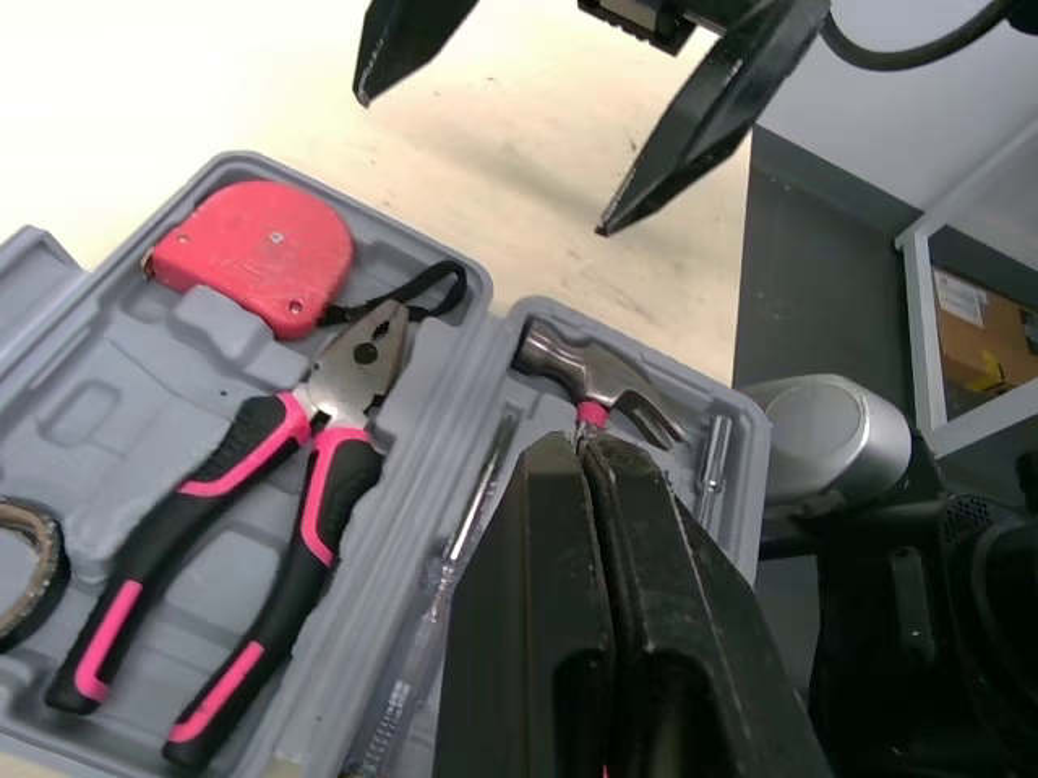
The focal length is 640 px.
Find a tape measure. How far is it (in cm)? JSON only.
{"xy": [252, 255], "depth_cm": 22.0}
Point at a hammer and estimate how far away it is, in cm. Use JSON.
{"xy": [591, 370], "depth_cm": 24.8}
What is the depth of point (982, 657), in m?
0.272
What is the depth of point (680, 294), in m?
0.313
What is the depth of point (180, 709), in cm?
16.1
